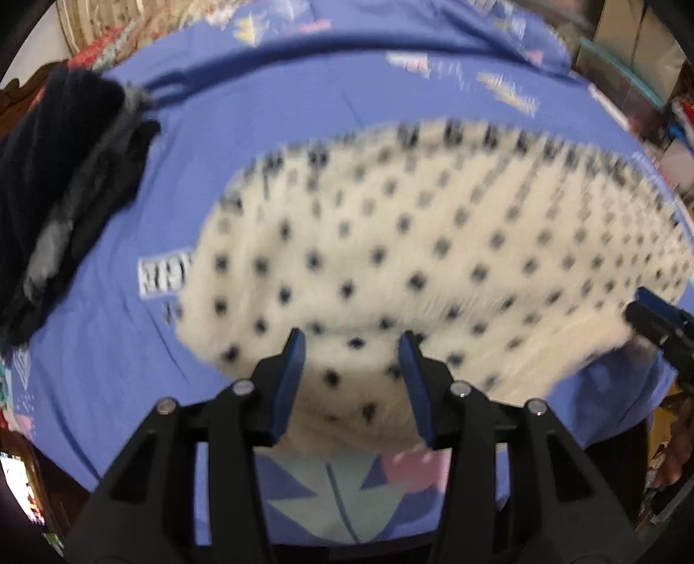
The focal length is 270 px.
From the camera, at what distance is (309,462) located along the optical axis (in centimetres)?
13.4

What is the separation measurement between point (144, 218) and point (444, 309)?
283 millimetres

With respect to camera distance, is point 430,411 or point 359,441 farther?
point 359,441

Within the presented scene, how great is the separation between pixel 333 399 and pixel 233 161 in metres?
0.254

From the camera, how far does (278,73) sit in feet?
1.143

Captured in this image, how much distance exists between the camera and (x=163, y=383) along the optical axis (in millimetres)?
149

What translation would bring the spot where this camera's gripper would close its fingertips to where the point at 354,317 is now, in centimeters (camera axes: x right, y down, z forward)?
(0.2, -1.4, 0.3)

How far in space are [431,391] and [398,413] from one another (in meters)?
0.050

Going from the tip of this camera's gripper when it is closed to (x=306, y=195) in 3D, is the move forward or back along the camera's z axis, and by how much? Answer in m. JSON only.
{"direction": "forward", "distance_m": 0.022}

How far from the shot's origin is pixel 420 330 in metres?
0.130

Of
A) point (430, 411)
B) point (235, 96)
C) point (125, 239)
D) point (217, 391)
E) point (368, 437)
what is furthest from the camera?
point (235, 96)

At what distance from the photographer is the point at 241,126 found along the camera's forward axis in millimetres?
284

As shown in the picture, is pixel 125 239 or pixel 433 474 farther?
pixel 125 239

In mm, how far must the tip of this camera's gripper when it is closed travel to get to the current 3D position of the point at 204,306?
81

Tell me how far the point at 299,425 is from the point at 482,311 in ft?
0.380

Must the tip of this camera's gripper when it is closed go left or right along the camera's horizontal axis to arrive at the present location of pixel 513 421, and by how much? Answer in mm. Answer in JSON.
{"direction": "right", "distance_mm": 52}

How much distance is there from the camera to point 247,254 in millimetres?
141

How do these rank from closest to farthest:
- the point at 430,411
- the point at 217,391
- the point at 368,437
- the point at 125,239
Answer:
the point at 430,411, the point at 368,437, the point at 217,391, the point at 125,239

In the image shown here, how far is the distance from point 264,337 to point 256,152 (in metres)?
0.217

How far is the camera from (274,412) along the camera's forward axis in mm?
70

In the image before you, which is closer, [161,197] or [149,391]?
[149,391]

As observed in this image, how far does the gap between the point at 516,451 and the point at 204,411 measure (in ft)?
0.322

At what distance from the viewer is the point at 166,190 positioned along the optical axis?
9.06 inches

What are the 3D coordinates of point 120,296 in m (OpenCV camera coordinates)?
(-0.210, 0.018, 0.177)

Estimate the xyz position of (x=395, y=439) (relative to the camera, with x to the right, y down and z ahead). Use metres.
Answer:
(0.024, 0.087, 0.122)

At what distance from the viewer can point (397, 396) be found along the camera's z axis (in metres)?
0.120

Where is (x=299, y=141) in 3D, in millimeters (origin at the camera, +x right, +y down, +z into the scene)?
(-56, -148, 264)
